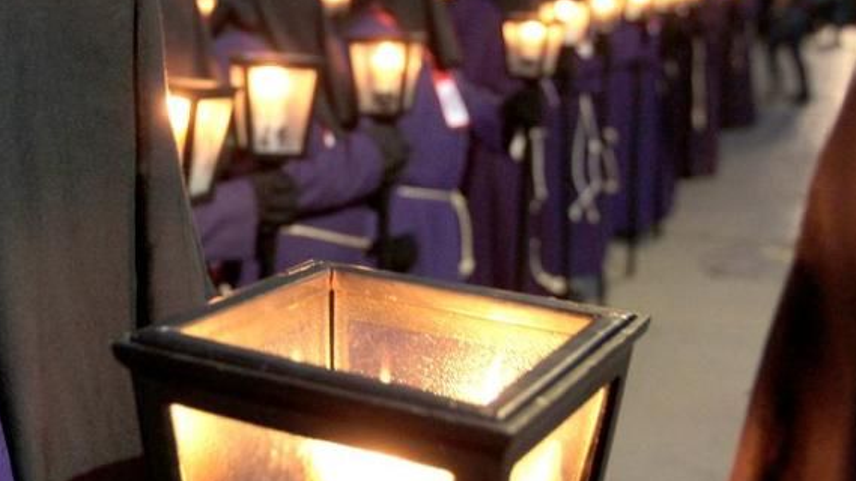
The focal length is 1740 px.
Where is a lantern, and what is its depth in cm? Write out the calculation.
Pixel: (199, 128)
Opposite edges: (197, 78), (202, 199)
Size in the image = √((202 - 197)² + (199 - 78)²) = 121 px
Real size ≈ 28.5 cm
Depth = focal length · real size / size in the image = 1740 · 28.5 / 121 = 409.8 cm
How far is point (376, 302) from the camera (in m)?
2.75
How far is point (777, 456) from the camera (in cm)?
274.3
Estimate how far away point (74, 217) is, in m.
2.93
